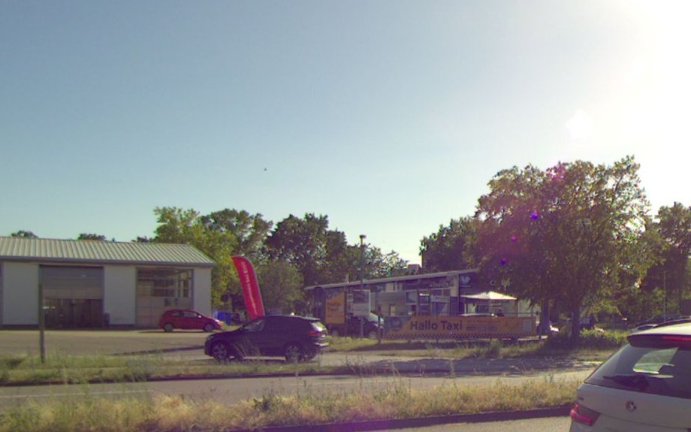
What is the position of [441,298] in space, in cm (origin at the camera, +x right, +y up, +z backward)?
(569, -463, -4343)

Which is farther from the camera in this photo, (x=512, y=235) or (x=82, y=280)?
(x=82, y=280)

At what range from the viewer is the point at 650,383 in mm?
3740

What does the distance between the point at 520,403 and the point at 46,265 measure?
4981 cm

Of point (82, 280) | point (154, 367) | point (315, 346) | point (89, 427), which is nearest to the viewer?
point (89, 427)

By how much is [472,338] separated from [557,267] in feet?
18.9

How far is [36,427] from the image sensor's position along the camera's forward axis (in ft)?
26.2

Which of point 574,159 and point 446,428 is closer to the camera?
point 446,428

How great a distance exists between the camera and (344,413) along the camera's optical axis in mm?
9076

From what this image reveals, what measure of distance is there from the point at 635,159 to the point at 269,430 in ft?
90.4

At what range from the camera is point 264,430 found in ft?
28.0

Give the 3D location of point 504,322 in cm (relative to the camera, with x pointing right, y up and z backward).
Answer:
(798, -509, -3624)

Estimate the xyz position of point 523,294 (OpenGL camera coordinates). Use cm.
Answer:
(831, -347, -3358)

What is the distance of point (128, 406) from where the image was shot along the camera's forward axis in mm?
8647

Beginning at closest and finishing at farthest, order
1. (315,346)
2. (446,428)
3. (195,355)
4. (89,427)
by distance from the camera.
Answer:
(89,427) < (446,428) < (315,346) < (195,355)

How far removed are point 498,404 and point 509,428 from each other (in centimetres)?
109

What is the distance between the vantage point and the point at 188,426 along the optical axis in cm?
832

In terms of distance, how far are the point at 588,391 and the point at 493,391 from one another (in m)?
6.28

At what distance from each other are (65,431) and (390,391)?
389 cm

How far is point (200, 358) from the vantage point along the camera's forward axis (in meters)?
24.8

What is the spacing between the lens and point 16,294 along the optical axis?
5311 centimetres

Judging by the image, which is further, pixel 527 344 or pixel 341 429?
pixel 527 344

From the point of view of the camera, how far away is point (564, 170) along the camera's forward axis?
31.3m
